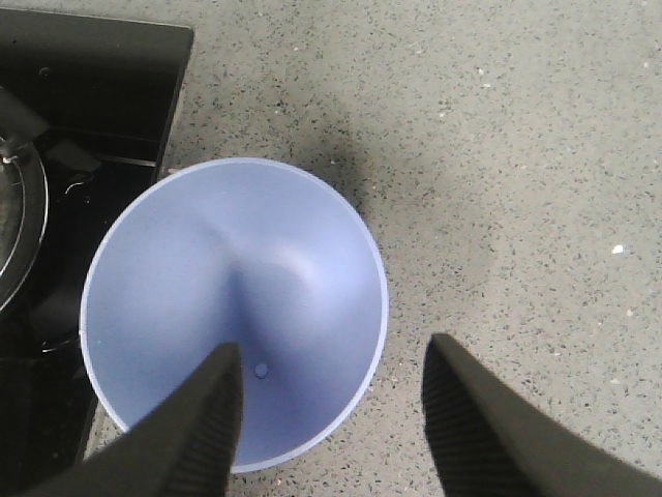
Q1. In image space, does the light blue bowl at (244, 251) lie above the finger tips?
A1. yes

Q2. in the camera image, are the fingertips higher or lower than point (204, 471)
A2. higher

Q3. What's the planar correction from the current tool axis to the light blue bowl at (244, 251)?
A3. left by 0.053 m / down by 0.045 m

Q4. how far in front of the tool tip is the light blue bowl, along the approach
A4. 0.187 m

